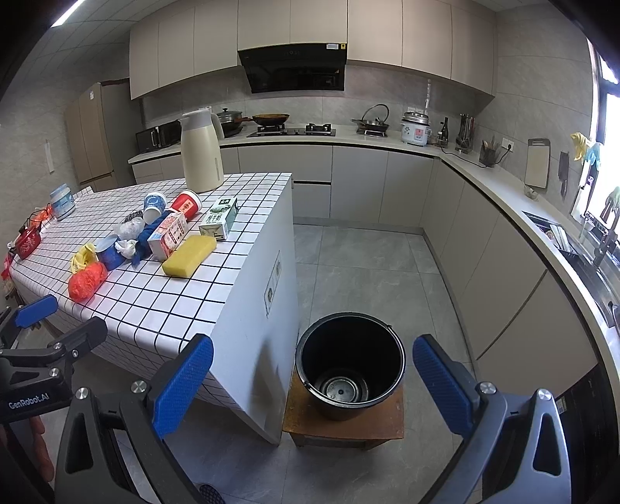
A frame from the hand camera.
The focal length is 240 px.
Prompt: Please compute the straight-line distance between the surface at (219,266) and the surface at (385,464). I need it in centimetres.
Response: 104.3

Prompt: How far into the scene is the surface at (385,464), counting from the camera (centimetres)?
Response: 73.6

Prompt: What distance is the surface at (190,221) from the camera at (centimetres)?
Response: 52.7

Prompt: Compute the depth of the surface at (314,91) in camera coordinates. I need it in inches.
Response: 70.0

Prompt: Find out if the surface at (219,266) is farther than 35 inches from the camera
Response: no

